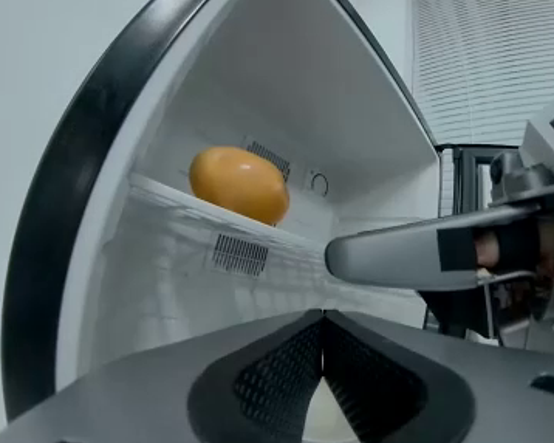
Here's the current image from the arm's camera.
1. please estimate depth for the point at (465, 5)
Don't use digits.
four hundred sixty millimetres
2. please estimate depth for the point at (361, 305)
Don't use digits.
three hundred sixty-three millimetres
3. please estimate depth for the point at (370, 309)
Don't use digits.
three hundred fifty millimetres
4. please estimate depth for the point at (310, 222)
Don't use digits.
four hundred twenty-nine millimetres
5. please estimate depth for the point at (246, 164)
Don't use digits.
one hundred eighty-three millimetres
